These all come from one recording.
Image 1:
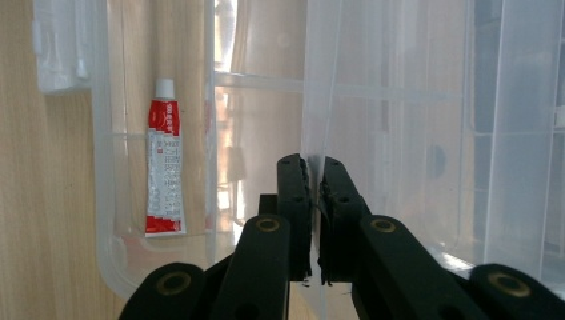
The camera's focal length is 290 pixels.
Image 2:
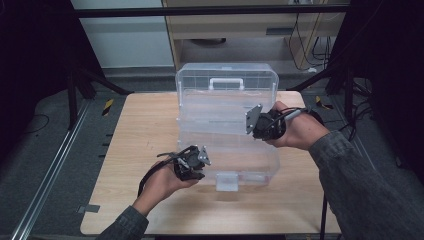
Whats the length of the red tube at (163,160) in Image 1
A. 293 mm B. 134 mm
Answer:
B
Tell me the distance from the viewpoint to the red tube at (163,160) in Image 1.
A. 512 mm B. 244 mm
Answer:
B
